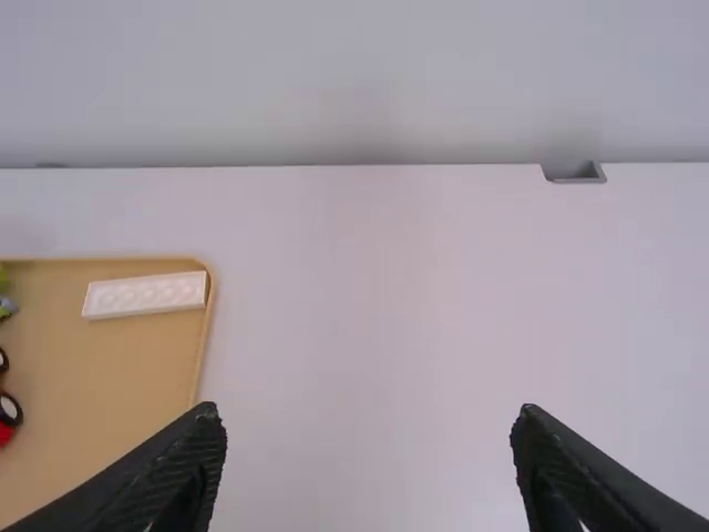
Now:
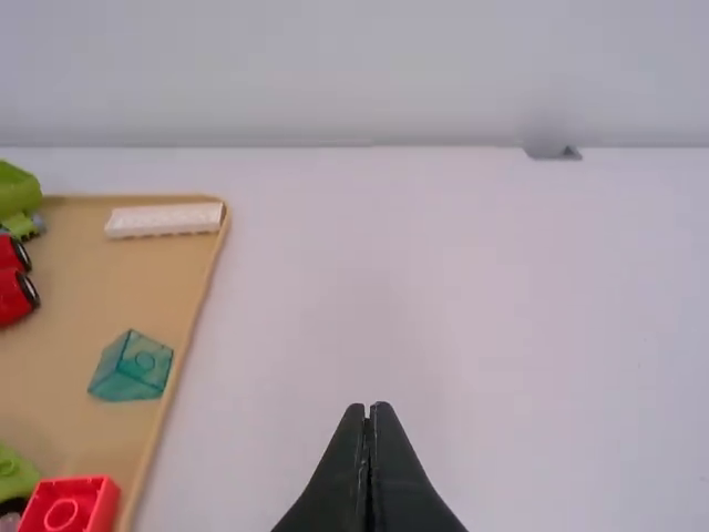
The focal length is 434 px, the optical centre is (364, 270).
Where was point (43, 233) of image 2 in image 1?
[15, 313]
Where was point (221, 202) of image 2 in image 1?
[205, 270]
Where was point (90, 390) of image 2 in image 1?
out of view
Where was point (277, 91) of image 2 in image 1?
[262, 105]
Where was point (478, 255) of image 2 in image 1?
[483, 338]
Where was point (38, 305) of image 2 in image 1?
[20, 421]
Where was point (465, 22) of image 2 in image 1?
[486, 30]
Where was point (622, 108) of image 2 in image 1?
[659, 119]
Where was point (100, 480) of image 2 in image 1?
out of view
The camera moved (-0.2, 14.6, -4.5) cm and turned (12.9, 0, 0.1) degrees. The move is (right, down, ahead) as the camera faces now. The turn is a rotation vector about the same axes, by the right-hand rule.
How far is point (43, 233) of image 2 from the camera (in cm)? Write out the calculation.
In image 1: (15, 313)
Lens distortion: small
Without the rotation = (15, 313) rotated by (-12.9, 0, -0.1) degrees = (-2, 416)
Shift in y = 416 - 233 = 183 px
Pixels from centre = 416 - 270 = 146 px
Depth = (focal length * move down - pixels from centre * move ahead) / shift = (434 * 14.6 - 146 * (-4.5)) / 183 = (6336.4 - (-657)) / 183 = 6993.4 / 183 = 38.2 cm
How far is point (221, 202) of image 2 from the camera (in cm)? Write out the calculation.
In image 1: (205, 270)
Lens distortion: small
Without the rotation = (205, 270) rotated by (-12.9, 0, -0.1) degrees = (201, 370)
Shift in y = 370 - 202 = 168 px
Pixels from centre = 370 - 270 = 100 px
Depth = (focal length * move down - pixels from centre * move ahead) / shift = (434 * 14.6 - 100 * (-4.5)) / 168 = (6336.4 - (-450)) / 168 = 6786.4 / 168 = 40.4 cm
